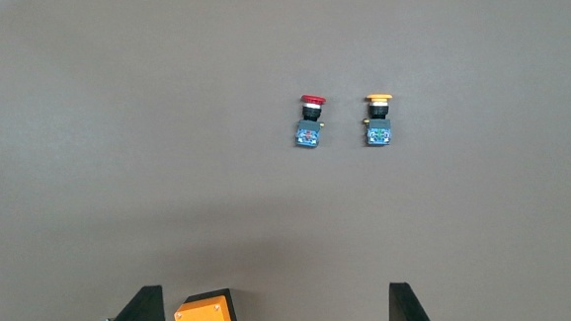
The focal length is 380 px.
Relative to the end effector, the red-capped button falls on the right.
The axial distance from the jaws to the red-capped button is 43.4 centimeters.
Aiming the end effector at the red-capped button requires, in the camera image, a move up.
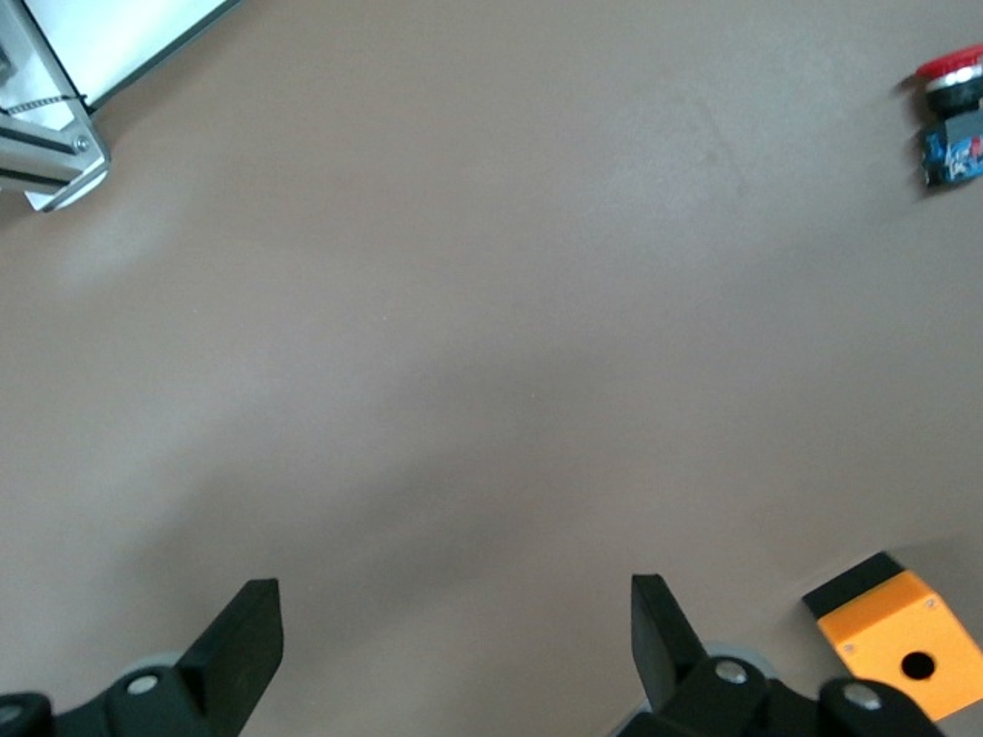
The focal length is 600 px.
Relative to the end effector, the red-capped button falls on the right.
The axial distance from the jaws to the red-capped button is 22.7 centimeters.
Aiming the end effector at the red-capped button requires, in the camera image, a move up.
